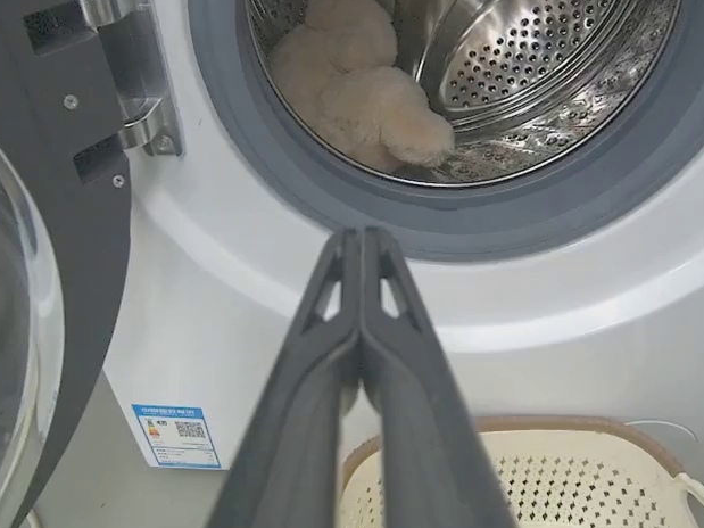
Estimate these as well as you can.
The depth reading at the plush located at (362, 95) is 565 mm.
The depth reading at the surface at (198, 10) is 319 mm.
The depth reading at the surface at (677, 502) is 459 mm.
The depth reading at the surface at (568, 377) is 475 mm.
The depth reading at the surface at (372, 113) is 561 mm.
